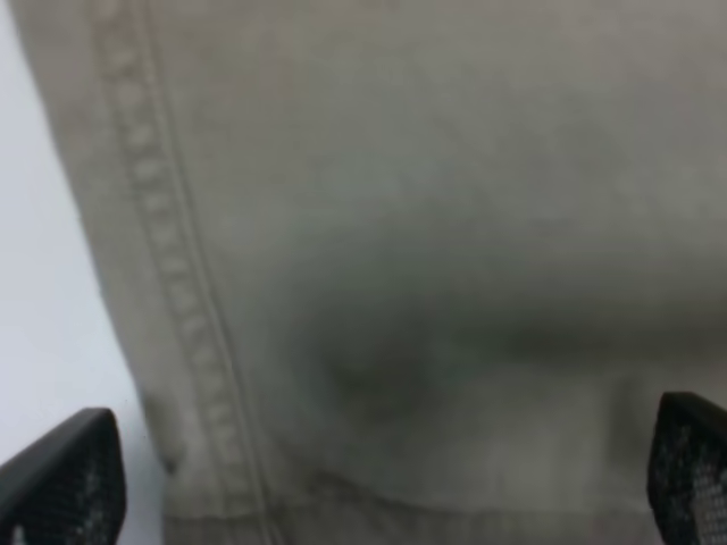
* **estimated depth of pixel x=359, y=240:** 0.130 metres
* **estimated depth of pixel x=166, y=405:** 0.152 metres
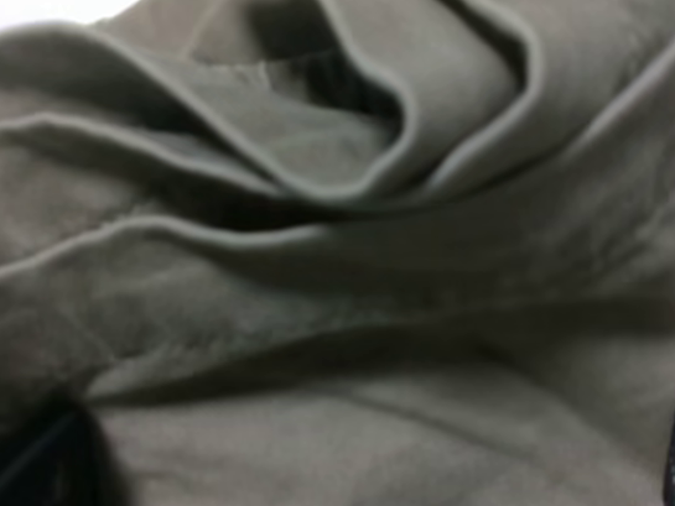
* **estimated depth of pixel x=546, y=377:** 0.129 metres
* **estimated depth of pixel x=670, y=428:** 0.125 metres
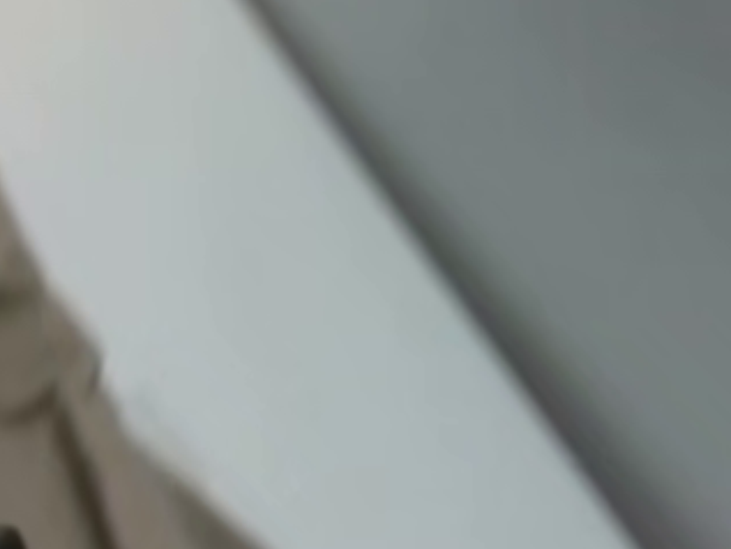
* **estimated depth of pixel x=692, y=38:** 0.369 metres
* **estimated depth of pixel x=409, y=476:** 0.395 metres
